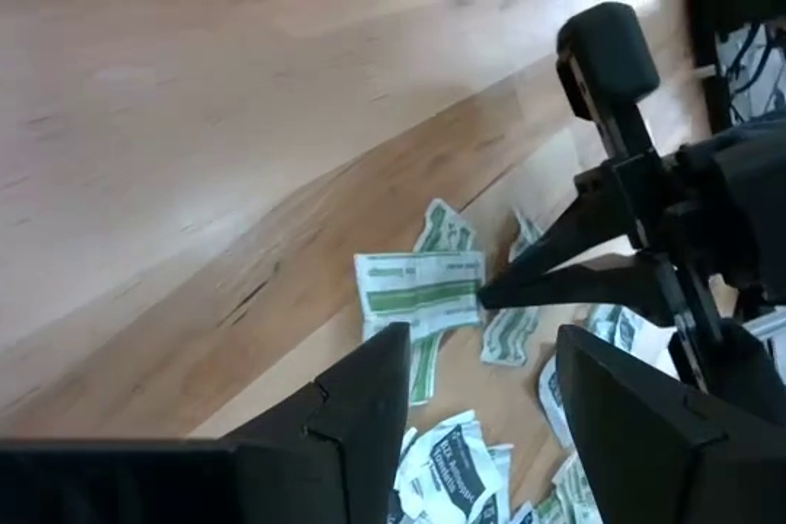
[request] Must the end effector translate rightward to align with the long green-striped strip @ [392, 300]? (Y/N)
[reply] N
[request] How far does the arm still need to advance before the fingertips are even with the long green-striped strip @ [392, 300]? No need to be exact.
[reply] 7 cm.
